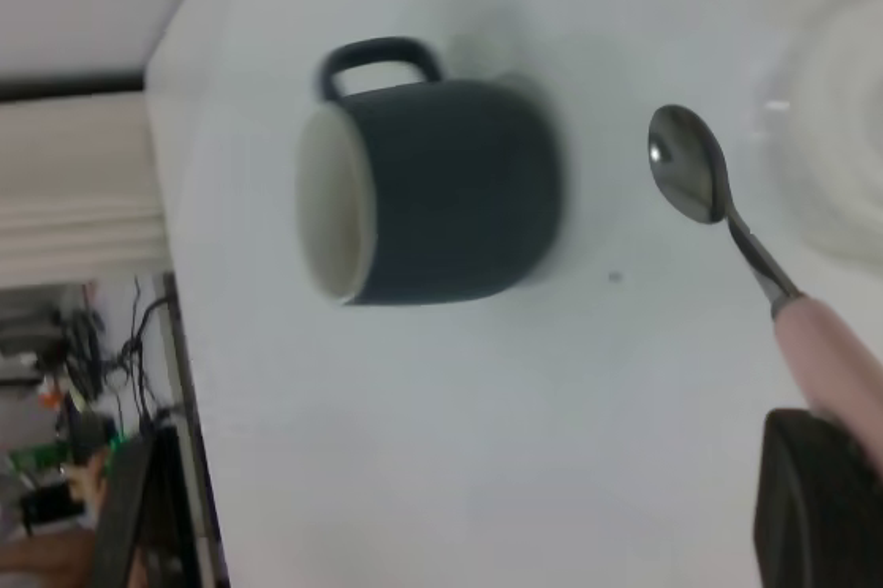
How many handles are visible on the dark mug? There is one handle visible on the dark mug.
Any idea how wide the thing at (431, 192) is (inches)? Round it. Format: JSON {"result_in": 4}
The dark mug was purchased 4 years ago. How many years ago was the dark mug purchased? 4 years ago
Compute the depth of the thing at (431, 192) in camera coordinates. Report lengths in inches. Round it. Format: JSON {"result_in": 14}
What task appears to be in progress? Moving a spoon with a gripper
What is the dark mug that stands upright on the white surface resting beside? The dark mug is not standing upright; it is lying on its side.
